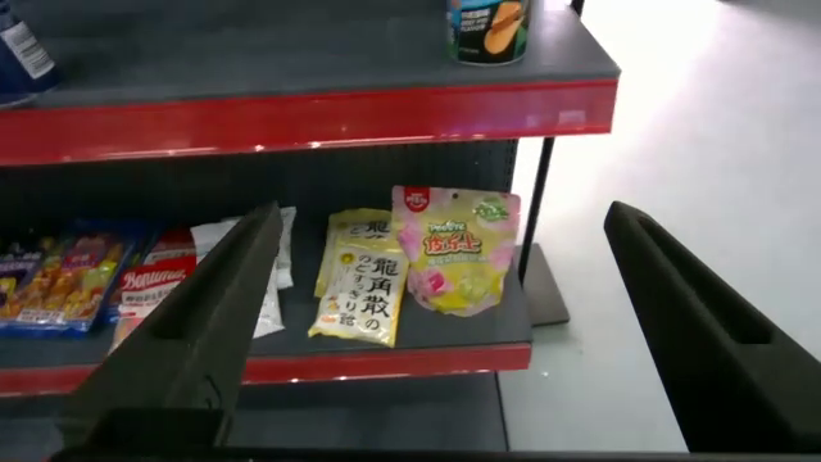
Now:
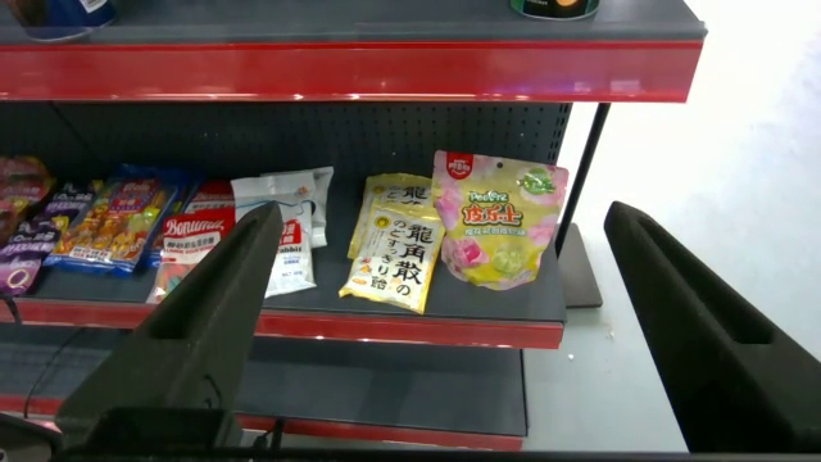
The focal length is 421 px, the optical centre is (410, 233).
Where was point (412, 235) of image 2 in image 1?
[377, 269]
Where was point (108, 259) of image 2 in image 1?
[61, 320]
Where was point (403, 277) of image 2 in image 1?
[371, 312]
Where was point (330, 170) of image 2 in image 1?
[292, 210]
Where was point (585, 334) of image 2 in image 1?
[557, 351]
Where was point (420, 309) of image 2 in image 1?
[390, 343]
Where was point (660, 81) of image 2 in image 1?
[584, 115]
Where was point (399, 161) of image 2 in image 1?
[360, 196]
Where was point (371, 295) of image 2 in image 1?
[340, 333]
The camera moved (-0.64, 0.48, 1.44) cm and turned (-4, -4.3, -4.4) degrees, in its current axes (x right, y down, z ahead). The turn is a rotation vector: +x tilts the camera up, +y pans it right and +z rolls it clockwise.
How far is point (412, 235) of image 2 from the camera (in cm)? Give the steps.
In image 1: (377, 269)
Lens distortion: small
Corrected for the turn = (377, 269) rotated by (4, 4.3, 4.4) degrees = (407, 238)
Shift in x = 407 − 412 = -5 px, too small to triangulate
Depth by eye ≈ 68.0 cm
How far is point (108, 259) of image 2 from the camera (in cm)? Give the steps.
In image 1: (61, 320)
Lens distortion: small
Corrected for the turn = (61, 320) rotated by (4, 4.3, 4.4) degrees = (110, 262)
Shift in y = 262 − 259 = 3 px, too small to triangulate
Depth by eye ≈ 67.6 cm
